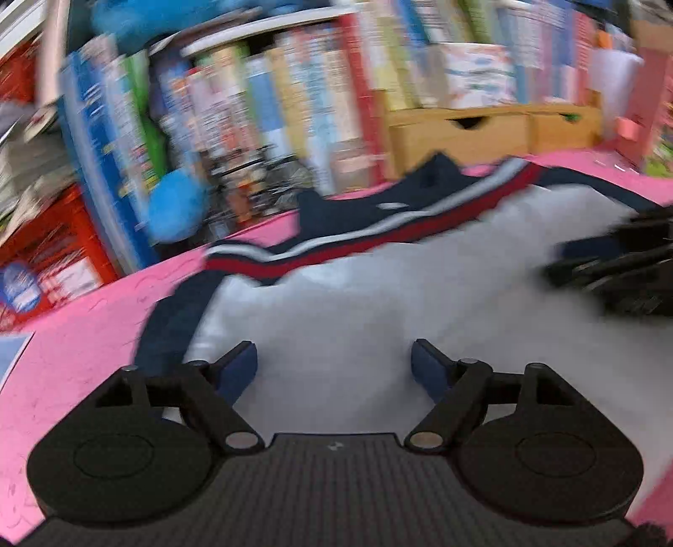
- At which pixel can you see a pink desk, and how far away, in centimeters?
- (84, 319), 26.5 cm
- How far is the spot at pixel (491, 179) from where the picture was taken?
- 25.9 cm.
